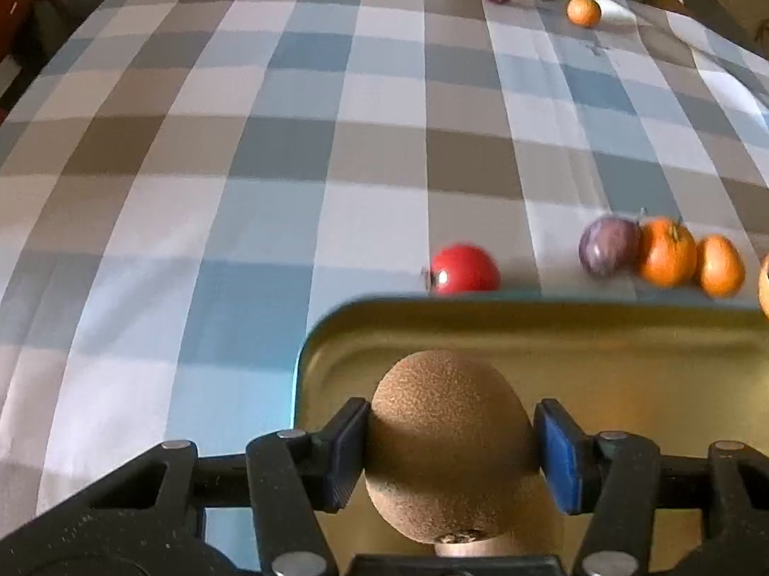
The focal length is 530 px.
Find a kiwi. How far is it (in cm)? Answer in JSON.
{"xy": [451, 443], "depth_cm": 12.3}
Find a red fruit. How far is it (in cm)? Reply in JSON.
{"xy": [462, 268], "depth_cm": 25.8}
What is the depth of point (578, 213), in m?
0.340
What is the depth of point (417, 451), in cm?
12.3
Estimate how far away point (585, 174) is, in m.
0.365
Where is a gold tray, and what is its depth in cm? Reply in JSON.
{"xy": [690, 379], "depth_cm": 27.8}
